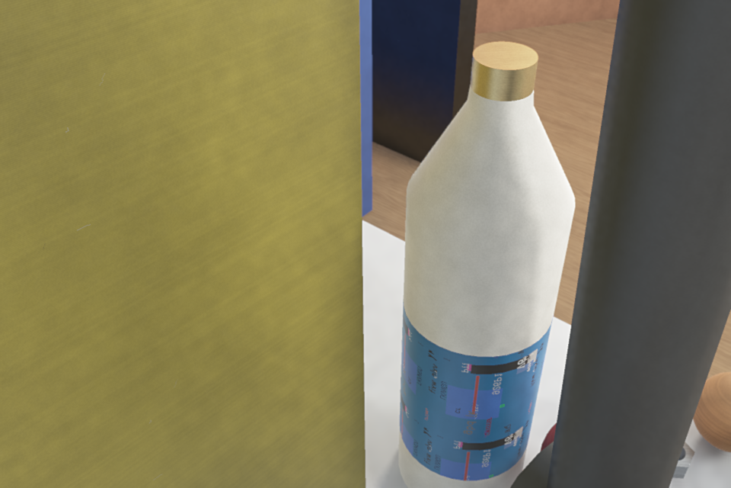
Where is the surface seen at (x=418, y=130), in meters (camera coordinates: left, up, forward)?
(-0.132, 0.282, 1.939)

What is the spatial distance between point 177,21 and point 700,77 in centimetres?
16.2

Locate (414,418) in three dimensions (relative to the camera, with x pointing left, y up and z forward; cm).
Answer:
(-3.1, -11.0, 48.7)

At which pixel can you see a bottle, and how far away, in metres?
(480, 281), 0.391 metres

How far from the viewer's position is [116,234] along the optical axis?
0.277 meters

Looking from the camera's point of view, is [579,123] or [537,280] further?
[579,123]

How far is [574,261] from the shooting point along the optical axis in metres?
1.685

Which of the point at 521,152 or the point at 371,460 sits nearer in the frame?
the point at 521,152

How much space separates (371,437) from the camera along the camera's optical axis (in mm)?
572

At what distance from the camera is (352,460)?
493 millimetres

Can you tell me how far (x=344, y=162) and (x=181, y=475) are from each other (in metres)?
0.167

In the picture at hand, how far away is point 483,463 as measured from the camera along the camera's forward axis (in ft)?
1.593

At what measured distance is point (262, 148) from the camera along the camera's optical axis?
0.311 meters

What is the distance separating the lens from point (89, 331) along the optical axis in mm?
288

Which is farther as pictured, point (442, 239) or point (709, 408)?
point (709, 408)

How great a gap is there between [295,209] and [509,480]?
0.899 ft

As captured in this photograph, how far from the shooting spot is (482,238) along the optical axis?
0.376m

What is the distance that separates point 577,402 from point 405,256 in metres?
0.146
